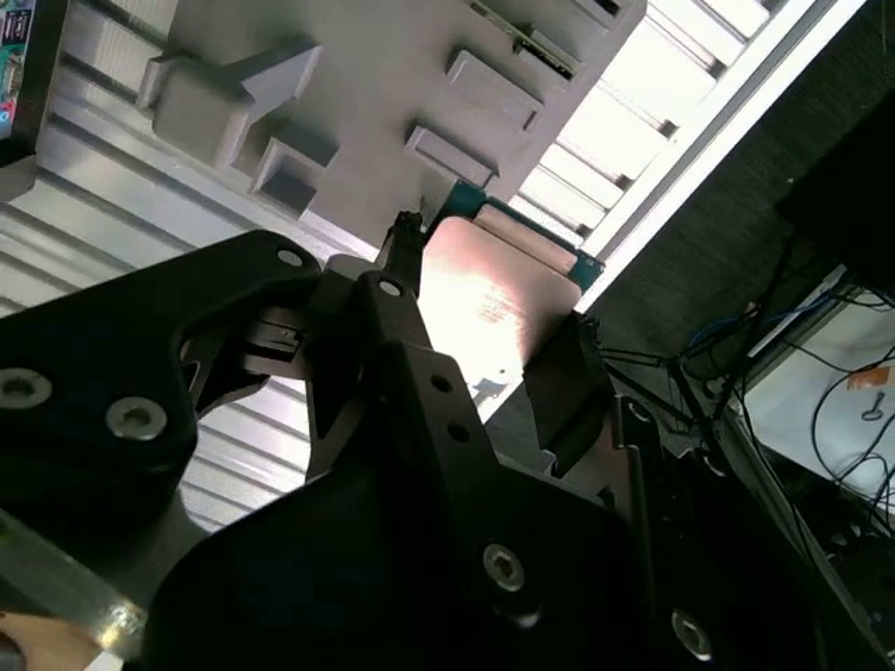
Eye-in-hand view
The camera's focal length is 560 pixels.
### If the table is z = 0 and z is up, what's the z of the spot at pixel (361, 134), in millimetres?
0

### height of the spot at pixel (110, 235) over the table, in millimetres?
0

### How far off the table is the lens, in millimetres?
344

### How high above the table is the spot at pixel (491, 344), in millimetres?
219

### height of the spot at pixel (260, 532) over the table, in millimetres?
306

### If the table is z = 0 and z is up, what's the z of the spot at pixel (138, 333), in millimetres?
285

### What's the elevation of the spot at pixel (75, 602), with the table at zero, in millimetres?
315

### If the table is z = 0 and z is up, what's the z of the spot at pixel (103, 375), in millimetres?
294

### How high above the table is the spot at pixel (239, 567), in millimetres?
311

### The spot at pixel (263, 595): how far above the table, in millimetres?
313

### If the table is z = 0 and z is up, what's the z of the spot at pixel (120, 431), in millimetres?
301

